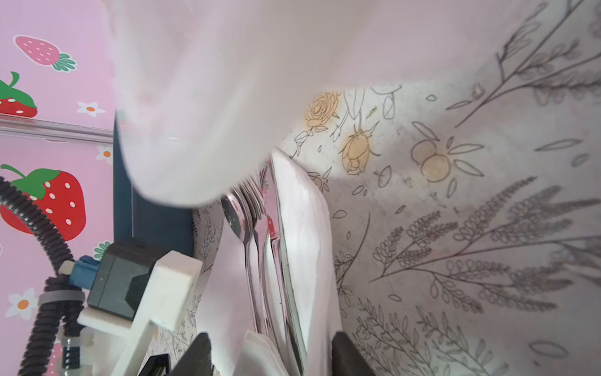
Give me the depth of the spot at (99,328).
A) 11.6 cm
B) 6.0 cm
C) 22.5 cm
A) 11.6 cm
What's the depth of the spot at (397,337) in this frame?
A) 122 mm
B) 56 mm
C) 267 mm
A) 122 mm
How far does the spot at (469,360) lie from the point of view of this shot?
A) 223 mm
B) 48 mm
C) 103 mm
C) 103 mm
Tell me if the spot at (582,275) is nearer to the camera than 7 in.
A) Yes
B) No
A) Yes
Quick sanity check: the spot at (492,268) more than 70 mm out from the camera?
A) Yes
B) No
A) Yes
